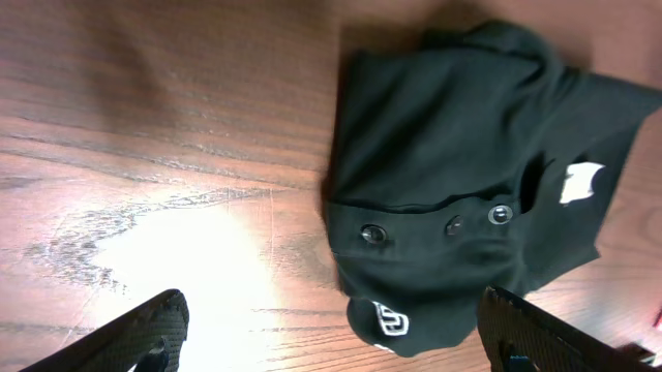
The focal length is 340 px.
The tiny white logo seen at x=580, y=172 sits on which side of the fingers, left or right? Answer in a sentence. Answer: Relative to the gripper, the tiny white logo seen at x=580, y=172 is on the right.
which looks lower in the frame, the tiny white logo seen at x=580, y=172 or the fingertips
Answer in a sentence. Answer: The fingertips are lower in the frame.
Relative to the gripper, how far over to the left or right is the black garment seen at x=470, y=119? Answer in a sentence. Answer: The left/right displacement of the black garment seen at x=470, y=119 relative to the tool tip is 7.2 centimeters right.
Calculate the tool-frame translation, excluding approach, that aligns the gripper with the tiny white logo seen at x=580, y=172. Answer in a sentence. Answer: To center the tiny white logo seen at x=580, y=172 on the tool axis, the gripper moves 18.7 centimeters right and 2.8 centimeters down.
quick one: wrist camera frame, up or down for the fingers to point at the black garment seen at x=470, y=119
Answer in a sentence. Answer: For the fingers to point right at the black garment seen at x=470, y=119, the wrist-cam view says move up.
